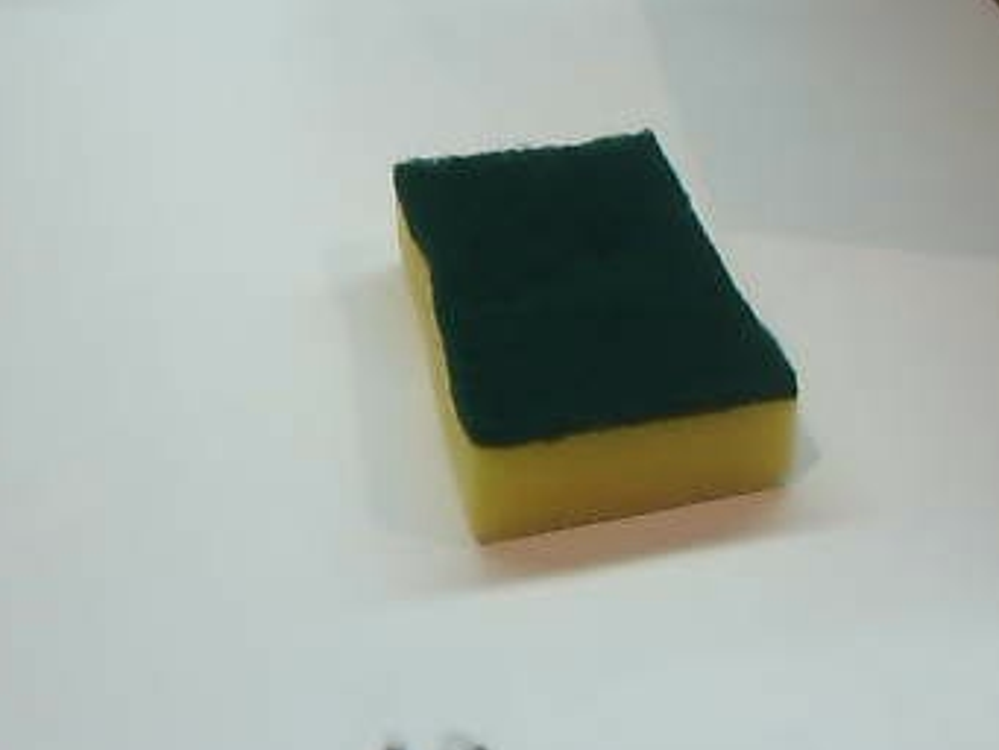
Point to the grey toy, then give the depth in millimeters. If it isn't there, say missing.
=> missing
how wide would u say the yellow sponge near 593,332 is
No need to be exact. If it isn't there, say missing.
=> approx. 69mm
